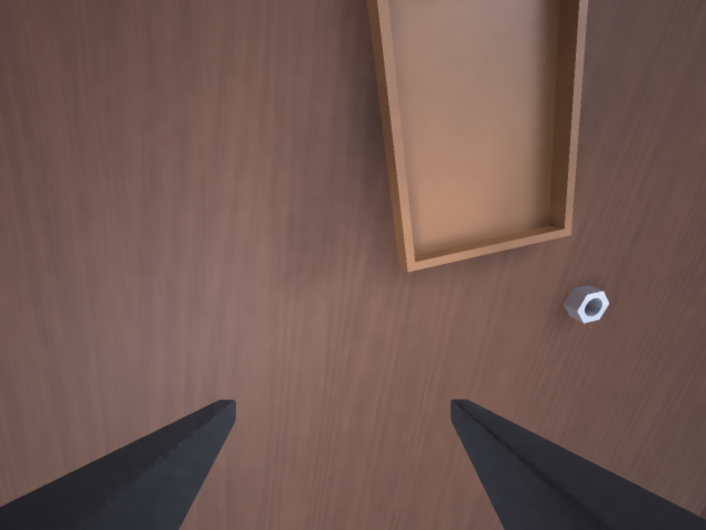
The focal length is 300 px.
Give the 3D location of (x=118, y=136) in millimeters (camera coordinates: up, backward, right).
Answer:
(52, -120, -94)

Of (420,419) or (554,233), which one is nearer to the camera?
(554,233)

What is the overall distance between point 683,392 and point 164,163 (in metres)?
0.387

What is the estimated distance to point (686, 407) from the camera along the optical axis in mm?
243

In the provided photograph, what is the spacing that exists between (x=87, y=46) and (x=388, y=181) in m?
0.127

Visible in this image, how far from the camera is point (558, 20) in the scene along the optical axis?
0.443ft

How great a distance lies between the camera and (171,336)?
147 millimetres

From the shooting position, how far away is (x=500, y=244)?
0.497ft

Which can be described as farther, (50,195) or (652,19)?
(652,19)

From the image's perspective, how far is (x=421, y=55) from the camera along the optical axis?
129 millimetres

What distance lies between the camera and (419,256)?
5.99 inches

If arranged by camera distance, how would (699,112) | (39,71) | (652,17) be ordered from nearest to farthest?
(39,71) → (652,17) → (699,112)

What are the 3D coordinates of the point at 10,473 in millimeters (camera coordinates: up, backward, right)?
(-107, -152, -176)

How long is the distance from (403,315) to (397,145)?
0.090 m

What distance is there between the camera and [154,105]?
0.390ft

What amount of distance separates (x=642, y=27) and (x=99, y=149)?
0.838 ft

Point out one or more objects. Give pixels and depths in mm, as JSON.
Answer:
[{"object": "tray", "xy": [479, 122], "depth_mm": 142}, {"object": "nut", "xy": [581, 298], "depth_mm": 178}]

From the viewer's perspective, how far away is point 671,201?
180 millimetres
